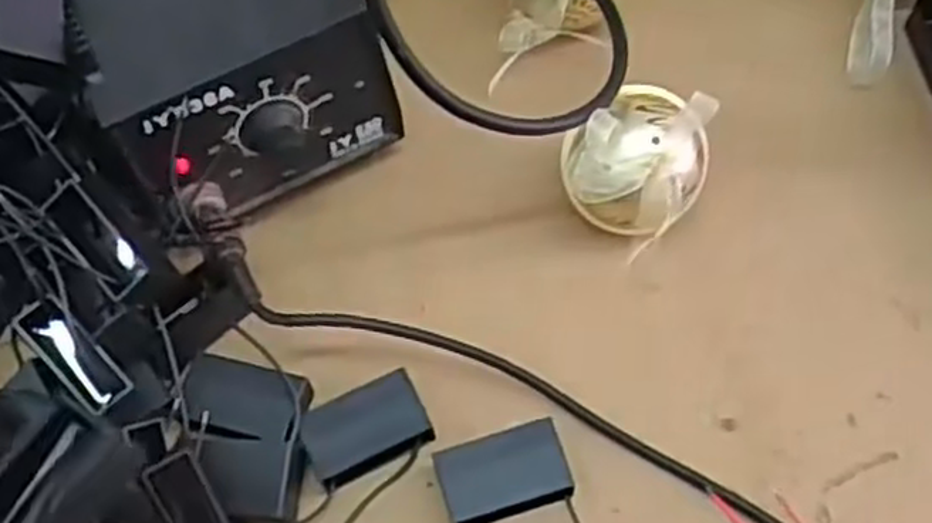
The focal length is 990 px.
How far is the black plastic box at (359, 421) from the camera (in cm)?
39.2
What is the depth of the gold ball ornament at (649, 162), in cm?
41.0
